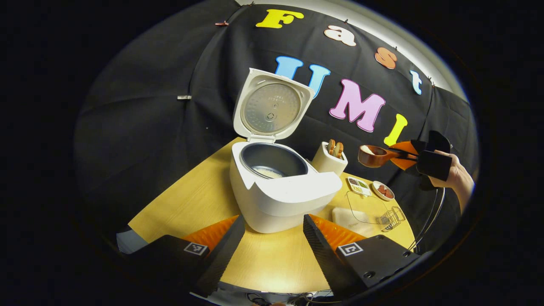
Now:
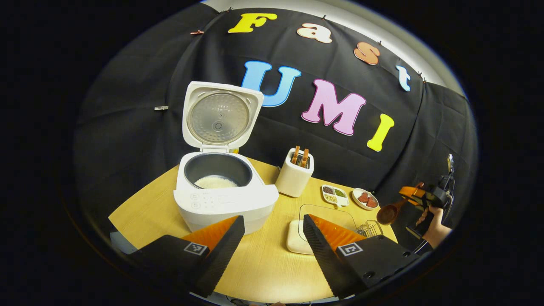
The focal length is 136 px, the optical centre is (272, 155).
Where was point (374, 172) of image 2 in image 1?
[388, 167]
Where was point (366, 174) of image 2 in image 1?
[381, 169]
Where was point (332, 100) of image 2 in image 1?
[356, 99]
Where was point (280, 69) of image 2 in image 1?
[311, 66]
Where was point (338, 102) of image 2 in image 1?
[362, 101]
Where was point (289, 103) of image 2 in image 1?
[318, 100]
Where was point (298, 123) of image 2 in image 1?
[325, 118]
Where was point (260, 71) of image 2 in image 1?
[292, 67]
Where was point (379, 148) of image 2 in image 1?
[393, 145]
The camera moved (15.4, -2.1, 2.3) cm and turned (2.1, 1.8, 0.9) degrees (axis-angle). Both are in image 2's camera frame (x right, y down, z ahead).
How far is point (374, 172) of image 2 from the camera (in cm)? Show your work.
In image 1: (388, 167)
Lens distortion: too large to triangulate
Depth by eye ≈ 79.9 cm
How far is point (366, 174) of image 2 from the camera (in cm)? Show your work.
In image 1: (381, 169)
Lens distortion: too large to triangulate
Depth by eye ≈ 81.5 cm
